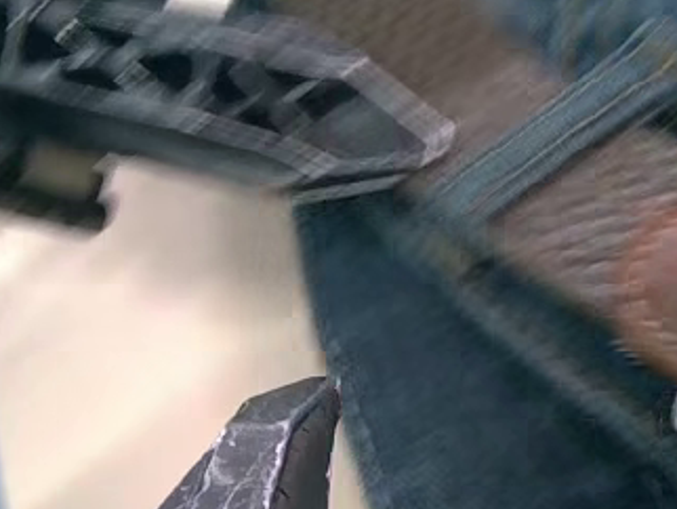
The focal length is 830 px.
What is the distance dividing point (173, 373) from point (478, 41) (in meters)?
0.094

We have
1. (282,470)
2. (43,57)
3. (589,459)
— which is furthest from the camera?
(43,57)

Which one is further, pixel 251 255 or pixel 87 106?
pixel 251 255

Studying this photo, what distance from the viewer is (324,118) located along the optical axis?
0.139 meters

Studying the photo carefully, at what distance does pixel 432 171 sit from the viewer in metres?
0.140

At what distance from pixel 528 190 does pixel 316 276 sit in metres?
0.046

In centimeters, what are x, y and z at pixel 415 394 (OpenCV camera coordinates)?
(1.3, 2.4, 13.9)

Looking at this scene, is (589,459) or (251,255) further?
(251,255)

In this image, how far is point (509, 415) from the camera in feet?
0.416

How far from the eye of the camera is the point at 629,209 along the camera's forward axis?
0.121 metres

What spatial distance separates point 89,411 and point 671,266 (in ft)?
0.451

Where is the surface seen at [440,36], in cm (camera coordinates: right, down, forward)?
(1.9, -3.9, 14.9)

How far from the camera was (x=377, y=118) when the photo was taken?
0.139m

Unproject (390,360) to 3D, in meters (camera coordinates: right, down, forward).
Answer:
(0.009, 0.019, 0.144)

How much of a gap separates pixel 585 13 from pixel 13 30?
0.337 feet

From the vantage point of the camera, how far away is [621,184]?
125 mm

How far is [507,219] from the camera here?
131mm

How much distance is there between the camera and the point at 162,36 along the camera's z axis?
0.145 m

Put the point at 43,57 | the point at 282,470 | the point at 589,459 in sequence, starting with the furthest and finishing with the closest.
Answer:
the point at 43,57 > the point at 589,459 > the point at 282,470

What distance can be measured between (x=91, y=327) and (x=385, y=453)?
9.8 cm

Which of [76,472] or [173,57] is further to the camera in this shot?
[76,472]

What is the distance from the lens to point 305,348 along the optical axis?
0.529 ft
